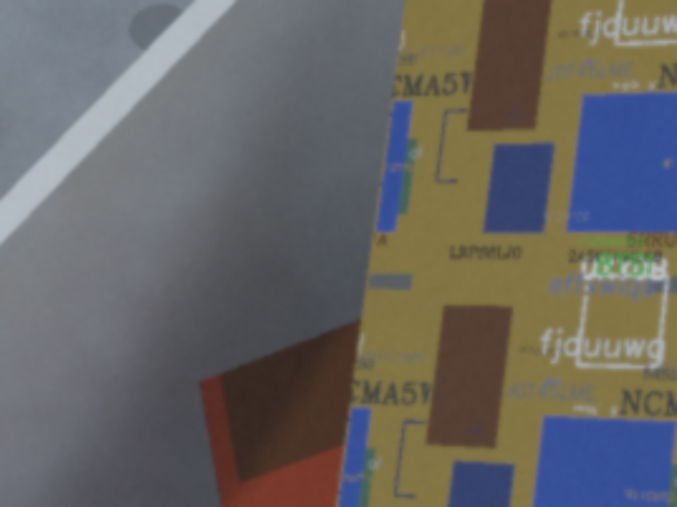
[request] Let me check the distance from the surface at <367, 104> to the surface at <223, 465>. Measure in cm.
[reply] 8.6
[request] camera to the surface at <455, 182> longer than camera to the surface at <367, 104>? Answer yes or no.
[reply] No.
[request] How far into the scene is the surface at <372, 139>, counting from the camera, in cm?
[reply] 51.2
[request] Depth of the surface at <223, 465> from the viewer, in cm?
[reply] 45.7
[request] The surface at <455, 182> from the surface at <372, 139>, distance, in cm?
[reply] 9.3
